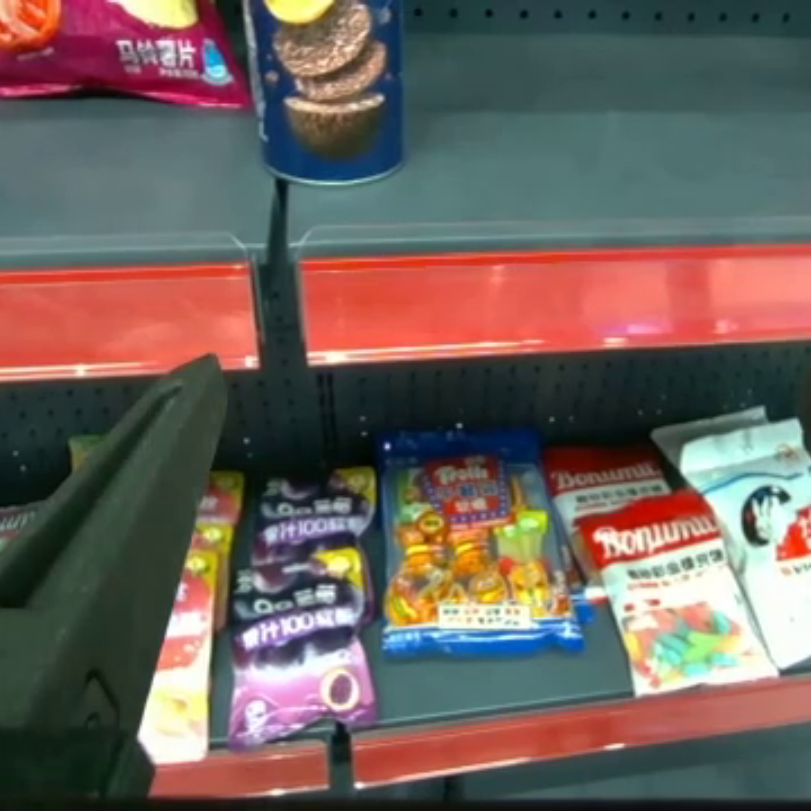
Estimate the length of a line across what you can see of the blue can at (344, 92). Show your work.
True size ≈ 6.2 cm
Edge pixels: (255, 92), (404, 92)
Apparent size = 404 − 255 = 149 px
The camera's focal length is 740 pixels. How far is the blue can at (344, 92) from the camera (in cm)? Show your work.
Depth = focal length × true size ÷ apparent size = 740 × 6.2 ÷ 149 = 30.8 cm
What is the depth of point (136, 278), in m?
0.268
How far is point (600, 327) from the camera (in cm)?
29.5
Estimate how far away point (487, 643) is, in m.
0.588
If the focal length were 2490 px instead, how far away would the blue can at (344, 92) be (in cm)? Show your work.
Depth = focal length × true size ÷ apparent size = 2490 × 6.2 ÷ 149 = 103.6 cm
